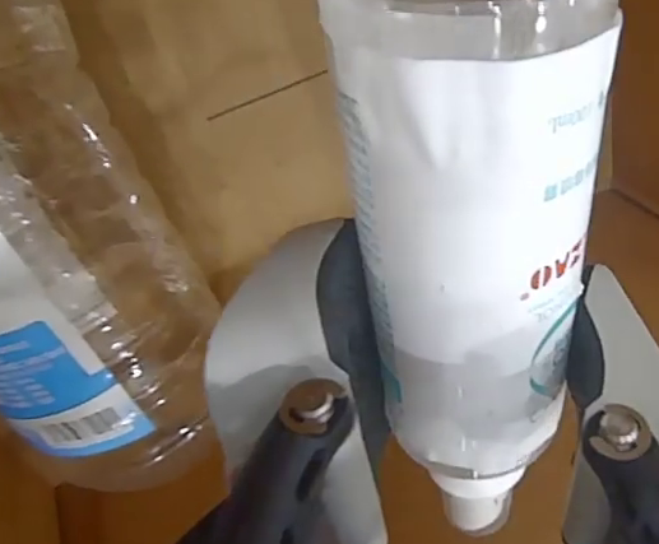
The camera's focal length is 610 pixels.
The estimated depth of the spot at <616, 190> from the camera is 29.4 centimeters.
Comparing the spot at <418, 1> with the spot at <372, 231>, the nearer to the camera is the spot at <418, 1>.
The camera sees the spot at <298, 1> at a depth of 20.6 centimeters.
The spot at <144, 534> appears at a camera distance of 23.5 centimeters.
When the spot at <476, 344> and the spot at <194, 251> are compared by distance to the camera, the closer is the spot at <476, 344>.
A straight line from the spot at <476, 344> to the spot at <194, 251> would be 15.4 centimeters long.
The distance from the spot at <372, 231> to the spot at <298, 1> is 13.4 centimeters.
